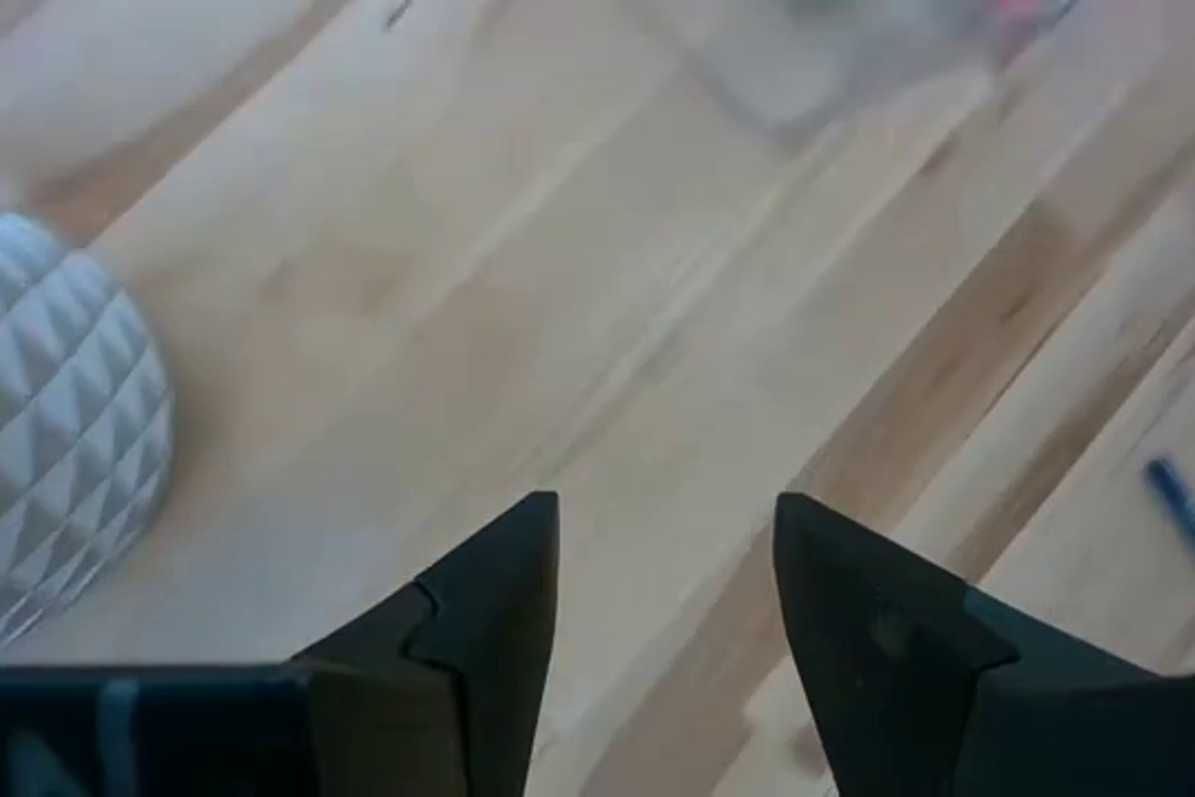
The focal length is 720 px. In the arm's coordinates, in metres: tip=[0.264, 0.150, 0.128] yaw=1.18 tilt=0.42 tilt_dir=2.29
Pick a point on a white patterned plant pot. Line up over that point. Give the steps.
White patterned plant pot: at (1, 443)
Where the gripper would land: (565, 468)
Gap right in the picture ~ -0.117 m
Gap up in the picture ~ 0.012 m
Picture right, in the arm's axes = (cos(yaw), sin(yaw)) = (cos(1.18), sin(1.18)) = (0.381, 0.925)
Picture up, in the arm's axes = (-sin(yaw), cos(yaw)) = (-0.925, 0.381)
Move = gap right * picture right + gap up * picture up = -0.117 * (0.381, 0.925) + 0.012 * (-0.925, 0.381) = (-0.056, -0.104) m
New position = tip + move = (0.264, 0.150) + (-0.056, -0.104) = (0.208, 0.046) m
Length of the move = sqrt((-0.056)**2 + (-0.104)**2) = 0.118 m
Lined up before moving (within 0.02 m)? 0.118 >= 0.02, so no
